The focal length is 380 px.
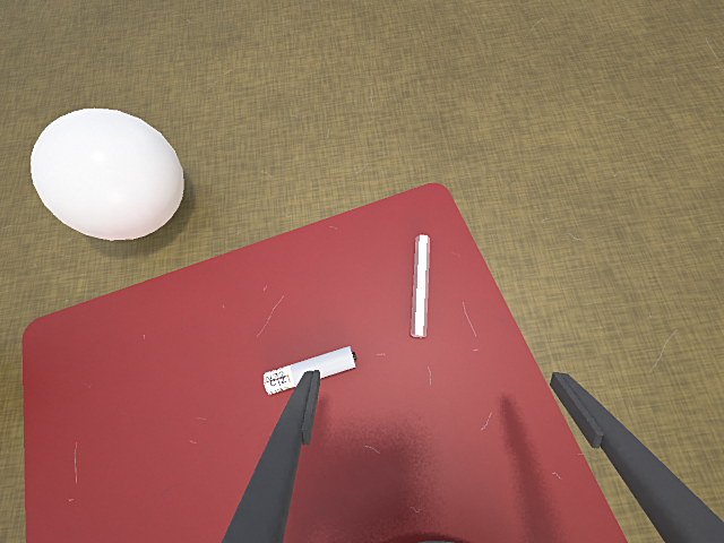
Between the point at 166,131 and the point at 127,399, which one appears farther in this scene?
the point at 166,131

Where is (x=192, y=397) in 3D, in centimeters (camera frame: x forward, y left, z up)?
(19.0, 8.5, -6.3)

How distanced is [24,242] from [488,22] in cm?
33.4

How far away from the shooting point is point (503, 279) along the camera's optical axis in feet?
0.659

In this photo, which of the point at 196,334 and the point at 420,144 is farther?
the point at 420,144

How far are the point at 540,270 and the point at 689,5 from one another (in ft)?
0.748

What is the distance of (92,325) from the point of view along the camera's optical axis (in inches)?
8.17

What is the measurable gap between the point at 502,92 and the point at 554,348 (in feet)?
0.536

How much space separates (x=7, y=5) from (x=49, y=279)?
10.40 inches

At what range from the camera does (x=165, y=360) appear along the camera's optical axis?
19.8cm

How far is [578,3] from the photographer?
265mm

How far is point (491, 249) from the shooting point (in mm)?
207

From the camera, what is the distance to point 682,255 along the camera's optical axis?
0.198 metres

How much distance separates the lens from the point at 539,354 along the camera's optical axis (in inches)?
7.34

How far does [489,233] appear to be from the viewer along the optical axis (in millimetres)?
211

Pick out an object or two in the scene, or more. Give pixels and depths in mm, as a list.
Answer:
- battery (295,371): 181 mm
- ball (106,174): 172 mm

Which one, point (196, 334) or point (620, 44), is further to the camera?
point (620, 44)

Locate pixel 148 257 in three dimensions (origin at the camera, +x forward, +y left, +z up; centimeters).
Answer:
(22.1, 12.4, 0.8)
